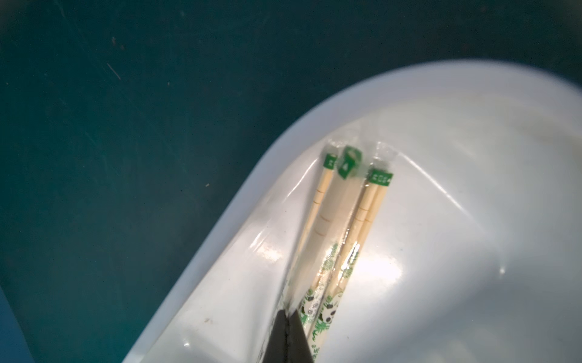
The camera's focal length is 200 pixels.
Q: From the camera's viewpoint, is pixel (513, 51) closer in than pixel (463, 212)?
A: Yes.
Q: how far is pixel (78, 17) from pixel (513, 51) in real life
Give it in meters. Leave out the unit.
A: 0.198
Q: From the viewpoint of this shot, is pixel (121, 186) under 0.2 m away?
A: Yes.
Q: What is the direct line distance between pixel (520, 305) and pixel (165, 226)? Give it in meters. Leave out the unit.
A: 0.222
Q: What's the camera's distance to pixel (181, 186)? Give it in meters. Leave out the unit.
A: 0.125
